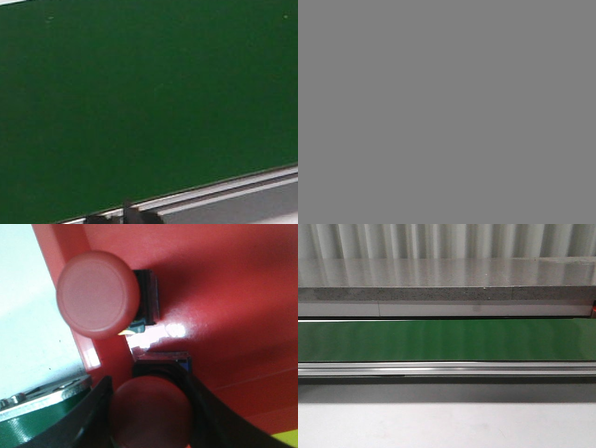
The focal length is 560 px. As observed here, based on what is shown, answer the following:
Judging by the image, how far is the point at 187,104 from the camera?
0.310 m

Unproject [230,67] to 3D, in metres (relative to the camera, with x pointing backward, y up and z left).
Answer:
(-0.325, 0.026, -0.046)

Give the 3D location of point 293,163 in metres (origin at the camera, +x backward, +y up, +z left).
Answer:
(-0.294, -0.027, -0.075)

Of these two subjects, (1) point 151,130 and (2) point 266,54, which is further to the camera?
(2) point 266,54

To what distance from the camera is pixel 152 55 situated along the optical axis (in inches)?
12.90

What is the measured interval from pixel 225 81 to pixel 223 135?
3.5 cm

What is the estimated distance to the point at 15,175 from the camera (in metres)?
0.282

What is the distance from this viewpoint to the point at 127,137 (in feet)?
0.975

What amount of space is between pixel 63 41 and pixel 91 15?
26 millimetres

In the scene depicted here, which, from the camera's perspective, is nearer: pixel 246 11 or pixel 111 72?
pixel 111 72

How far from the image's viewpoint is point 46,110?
0.305 metres

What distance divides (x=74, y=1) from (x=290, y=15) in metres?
0.132

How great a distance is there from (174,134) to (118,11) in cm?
9.2

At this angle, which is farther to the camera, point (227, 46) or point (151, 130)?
point (227, 46)

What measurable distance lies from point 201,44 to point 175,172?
85mm

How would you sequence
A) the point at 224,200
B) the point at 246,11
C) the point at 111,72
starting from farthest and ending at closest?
1. the point at 246,11
2. the point at 111,72
3. the point at 224,200

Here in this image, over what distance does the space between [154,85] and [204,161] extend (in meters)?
0.054

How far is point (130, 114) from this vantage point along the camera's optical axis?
30.5 cm

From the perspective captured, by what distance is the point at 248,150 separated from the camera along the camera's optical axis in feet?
0.973

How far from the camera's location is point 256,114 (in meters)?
0.308

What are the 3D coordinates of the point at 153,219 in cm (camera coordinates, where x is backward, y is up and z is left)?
(-11.6, -2.2, -0.1)

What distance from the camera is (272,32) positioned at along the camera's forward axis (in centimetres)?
34.0

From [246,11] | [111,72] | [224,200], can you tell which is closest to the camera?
[224,200]
